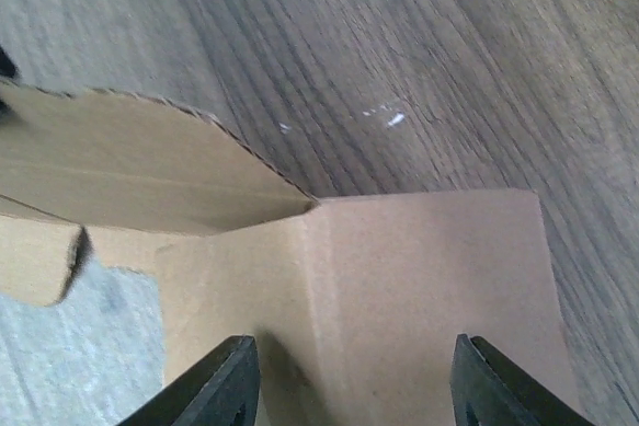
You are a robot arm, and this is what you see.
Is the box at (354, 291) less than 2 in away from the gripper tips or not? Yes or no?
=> Yes
